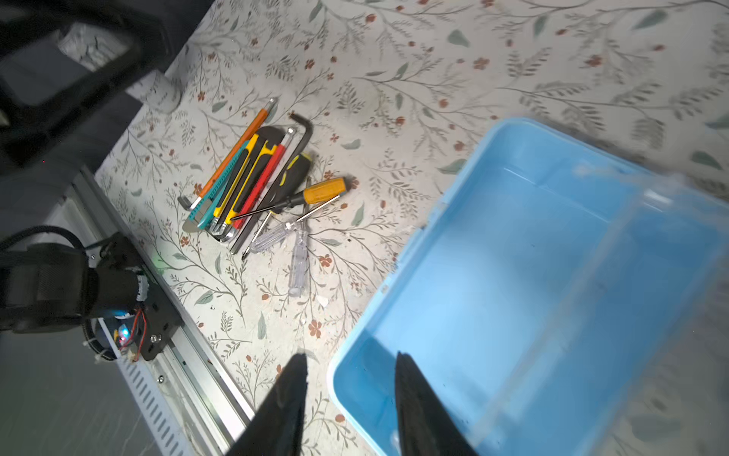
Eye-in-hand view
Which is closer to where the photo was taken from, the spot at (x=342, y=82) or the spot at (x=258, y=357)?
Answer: The spot at (x=258, y=357).
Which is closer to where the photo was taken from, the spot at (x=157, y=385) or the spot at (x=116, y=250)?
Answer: The spot at (x=157, y=385).
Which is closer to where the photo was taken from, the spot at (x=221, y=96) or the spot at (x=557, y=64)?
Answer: The spot at (x=557, y=64).
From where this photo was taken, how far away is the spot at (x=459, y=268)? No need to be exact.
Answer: 26 cm.
